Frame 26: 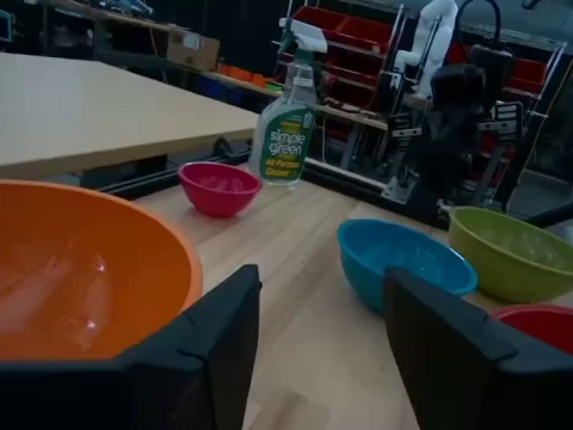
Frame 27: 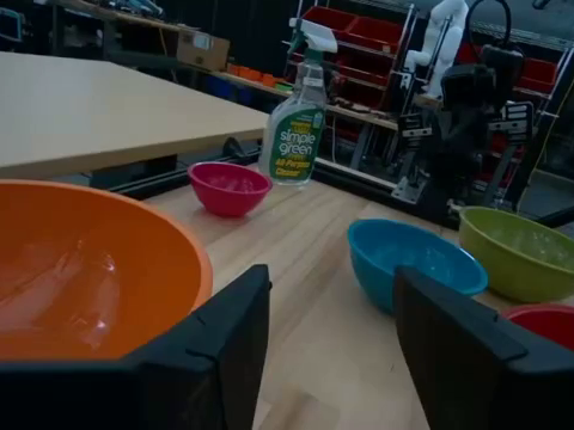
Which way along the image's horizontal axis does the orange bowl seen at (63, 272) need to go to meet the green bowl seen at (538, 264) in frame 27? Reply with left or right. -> Right
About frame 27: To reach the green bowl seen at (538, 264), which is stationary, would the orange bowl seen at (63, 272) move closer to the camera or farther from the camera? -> Farther
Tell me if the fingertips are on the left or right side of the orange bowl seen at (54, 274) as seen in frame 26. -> Right
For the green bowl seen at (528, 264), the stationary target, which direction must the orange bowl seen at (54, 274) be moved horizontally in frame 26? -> Right
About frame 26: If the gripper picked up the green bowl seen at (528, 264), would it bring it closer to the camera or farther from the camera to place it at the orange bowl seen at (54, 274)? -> Closer
